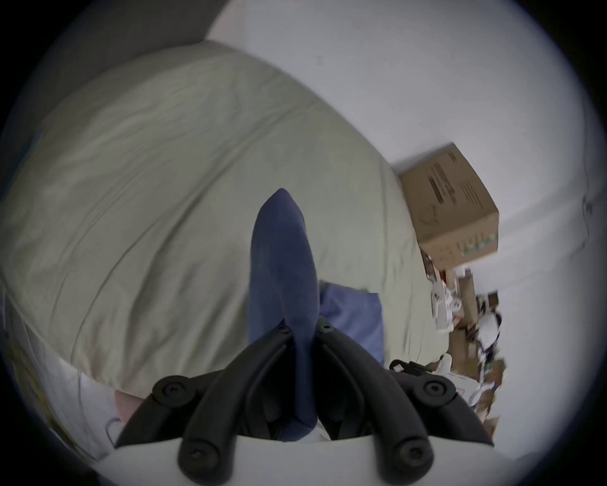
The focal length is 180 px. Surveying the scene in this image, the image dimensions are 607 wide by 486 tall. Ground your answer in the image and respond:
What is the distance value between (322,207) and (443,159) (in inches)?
42.29

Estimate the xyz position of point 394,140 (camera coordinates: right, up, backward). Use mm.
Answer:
(563, 647, -912)

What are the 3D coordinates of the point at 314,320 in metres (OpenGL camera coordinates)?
(0.006, -0.045, -0.100)

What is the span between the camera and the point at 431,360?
555 millimetres

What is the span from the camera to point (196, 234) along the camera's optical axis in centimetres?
20.4

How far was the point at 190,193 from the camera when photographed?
211 millimetres

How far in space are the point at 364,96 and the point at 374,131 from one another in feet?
0.77

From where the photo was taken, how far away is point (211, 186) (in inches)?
9.25

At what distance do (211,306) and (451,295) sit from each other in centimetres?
115.3

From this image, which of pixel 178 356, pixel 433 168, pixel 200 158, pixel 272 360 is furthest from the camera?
pixel 433 168

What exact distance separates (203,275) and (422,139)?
1295mm

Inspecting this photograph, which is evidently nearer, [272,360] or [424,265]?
[272,360]

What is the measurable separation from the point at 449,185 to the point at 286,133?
0.95 meters

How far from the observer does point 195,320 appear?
17.0 cm

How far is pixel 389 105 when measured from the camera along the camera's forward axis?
2.365 feet

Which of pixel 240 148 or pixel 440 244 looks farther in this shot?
pixel 440 244

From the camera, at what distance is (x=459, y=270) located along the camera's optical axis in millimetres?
1408

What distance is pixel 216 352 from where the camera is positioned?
17.0 centimetres

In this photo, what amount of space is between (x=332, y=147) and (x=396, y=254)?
1.376 feet

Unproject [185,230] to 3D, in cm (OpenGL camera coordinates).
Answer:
(-14.9, 1.7, -19.5)

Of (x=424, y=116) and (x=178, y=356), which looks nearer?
(x=178, y=356)

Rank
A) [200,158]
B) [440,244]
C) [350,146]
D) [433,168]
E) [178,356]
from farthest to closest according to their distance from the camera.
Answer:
[433,168] > [440,244] > [350,146] > [200,158] > [178,356]

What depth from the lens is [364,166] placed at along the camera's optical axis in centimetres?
66.9
